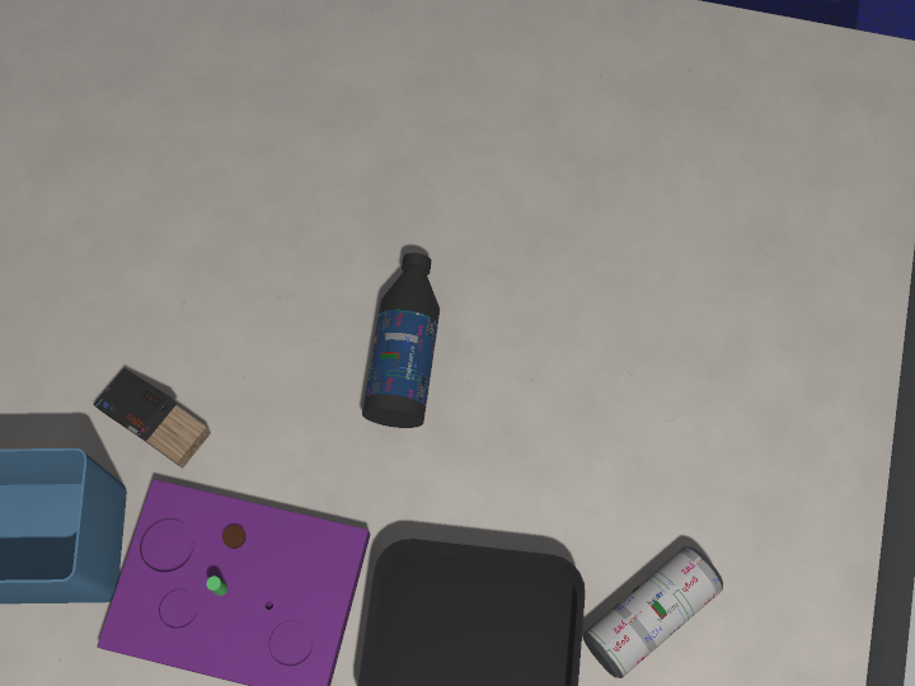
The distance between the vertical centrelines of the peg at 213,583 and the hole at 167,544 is 6.9 centimetres.
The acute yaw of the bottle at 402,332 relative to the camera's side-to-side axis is 83°.
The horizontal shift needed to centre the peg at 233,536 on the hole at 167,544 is 6.5 centimetres.
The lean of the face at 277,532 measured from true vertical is 90°.
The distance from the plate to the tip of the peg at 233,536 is 0.6 centimetres.
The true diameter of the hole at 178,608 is 3.7 centimetres.
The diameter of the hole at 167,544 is 5.2 centimetres.
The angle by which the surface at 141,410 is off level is 21°.
